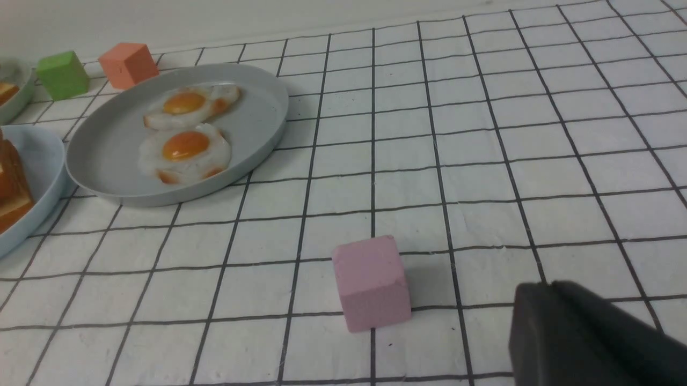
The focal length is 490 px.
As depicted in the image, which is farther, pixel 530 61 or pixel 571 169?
pixel 530 61

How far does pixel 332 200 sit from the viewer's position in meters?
0.344

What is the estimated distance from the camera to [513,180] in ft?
1.092

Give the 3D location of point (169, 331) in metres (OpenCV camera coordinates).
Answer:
(-0.106, 0.075, 0.282)

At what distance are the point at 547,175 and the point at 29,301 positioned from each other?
351mm

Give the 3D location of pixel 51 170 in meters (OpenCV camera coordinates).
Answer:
(-0.253, -0.026, 0.409)

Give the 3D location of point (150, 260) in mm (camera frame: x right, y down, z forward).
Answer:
(-136, 39, 326)

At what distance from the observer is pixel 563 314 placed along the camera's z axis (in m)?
0.094

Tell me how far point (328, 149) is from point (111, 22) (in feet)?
1.168

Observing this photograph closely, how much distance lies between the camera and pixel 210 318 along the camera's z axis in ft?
0.935

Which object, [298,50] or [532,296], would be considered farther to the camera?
[298,50]

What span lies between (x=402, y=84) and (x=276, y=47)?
0.170 m

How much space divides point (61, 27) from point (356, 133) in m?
0.414

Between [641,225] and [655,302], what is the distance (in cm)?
5.5

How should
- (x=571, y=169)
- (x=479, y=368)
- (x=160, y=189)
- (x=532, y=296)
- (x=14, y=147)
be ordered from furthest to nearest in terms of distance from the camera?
(x=14, y=147), (x=160, y=189), (x=571, y=169), (x=479, y=368), (x=532, y=296)

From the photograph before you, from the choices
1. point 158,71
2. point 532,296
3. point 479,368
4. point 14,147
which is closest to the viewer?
point 532,296

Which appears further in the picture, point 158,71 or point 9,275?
point 158,71

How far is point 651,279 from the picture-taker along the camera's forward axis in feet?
0.862

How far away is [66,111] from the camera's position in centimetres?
49.6

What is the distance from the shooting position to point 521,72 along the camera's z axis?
16.96 inches

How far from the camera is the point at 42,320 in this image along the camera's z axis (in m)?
0.301

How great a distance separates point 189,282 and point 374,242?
0.127 meters

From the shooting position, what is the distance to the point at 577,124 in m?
0.368
